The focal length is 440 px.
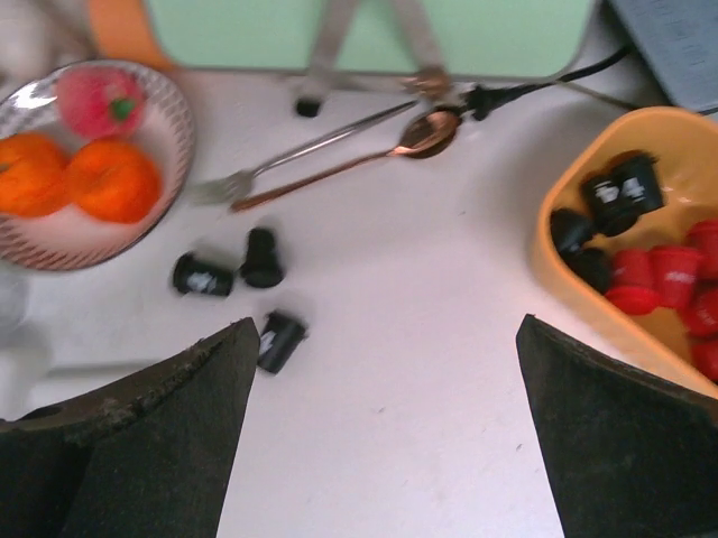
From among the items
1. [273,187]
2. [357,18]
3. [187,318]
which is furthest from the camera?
[273,187]

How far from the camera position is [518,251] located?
1.166 ft

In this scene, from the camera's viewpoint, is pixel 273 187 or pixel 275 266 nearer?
pixel 275 266

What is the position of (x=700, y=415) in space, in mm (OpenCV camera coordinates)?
(52, 22, 67)

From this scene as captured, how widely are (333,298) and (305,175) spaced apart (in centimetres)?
11.7

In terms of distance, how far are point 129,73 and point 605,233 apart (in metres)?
0.426

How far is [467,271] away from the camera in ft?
1.160

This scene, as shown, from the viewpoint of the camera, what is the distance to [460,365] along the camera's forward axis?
33.1cm

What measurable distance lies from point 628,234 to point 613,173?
0.168 feet

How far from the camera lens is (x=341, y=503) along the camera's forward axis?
309 mm

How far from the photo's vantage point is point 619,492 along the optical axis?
85 mm

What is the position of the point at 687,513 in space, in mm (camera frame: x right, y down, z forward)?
(51, 38, 68)

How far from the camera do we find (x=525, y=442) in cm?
31.1

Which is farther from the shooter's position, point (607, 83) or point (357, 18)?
point (607, 83)

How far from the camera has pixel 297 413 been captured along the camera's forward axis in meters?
0.330

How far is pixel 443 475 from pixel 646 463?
10.10 inches

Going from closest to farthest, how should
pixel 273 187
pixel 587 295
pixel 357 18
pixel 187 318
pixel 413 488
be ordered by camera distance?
pixel 587 295, pixel 413 488, pixel 357 18, pixel 187 318, pixel 273 187

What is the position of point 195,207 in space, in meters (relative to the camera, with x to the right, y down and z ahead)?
(-0.146, -0.056, 0.390)

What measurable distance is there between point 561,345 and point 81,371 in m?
0.367

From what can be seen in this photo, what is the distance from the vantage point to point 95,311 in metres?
0.368

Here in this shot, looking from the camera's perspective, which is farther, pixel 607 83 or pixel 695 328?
pixel 607 83

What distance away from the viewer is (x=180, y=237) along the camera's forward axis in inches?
15.07

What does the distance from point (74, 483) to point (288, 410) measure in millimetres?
282
